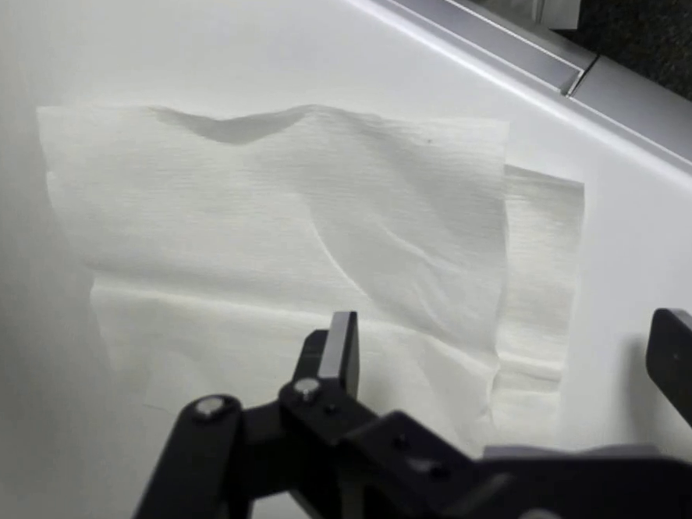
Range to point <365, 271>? I'd say 20.8 cm.
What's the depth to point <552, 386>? Point <552, 386> sits about 19.3 cm away.
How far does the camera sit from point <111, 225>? Roughly 25.2 cm.
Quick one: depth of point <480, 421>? Estimated at 20.9 cm.
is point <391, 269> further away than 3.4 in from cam Yes
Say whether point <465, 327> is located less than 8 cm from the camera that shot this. No
